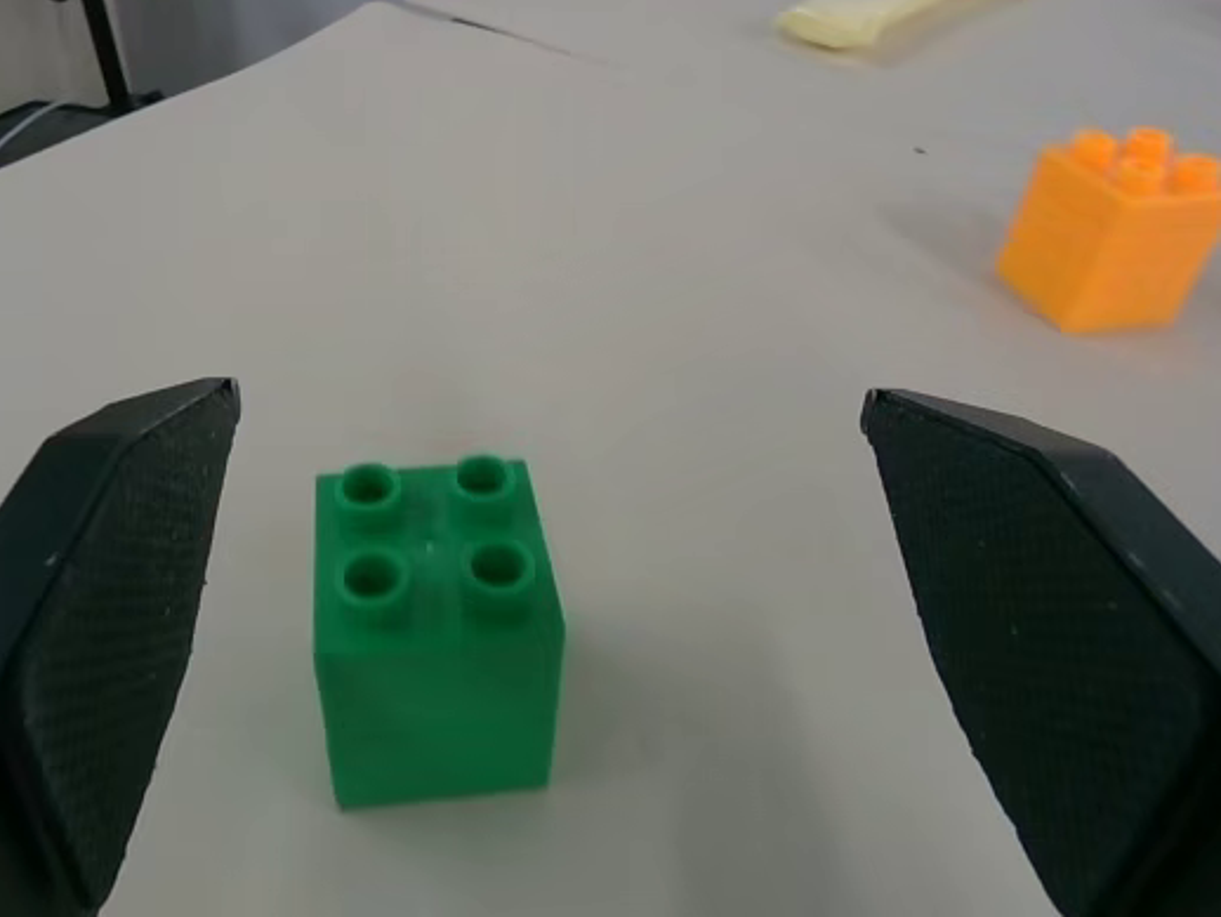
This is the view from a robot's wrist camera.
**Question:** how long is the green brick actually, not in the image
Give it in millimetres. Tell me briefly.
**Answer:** It's about 47 mm long.

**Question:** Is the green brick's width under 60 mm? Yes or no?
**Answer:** Yes

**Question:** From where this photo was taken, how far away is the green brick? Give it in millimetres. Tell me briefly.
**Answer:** 116 mm from the camera.

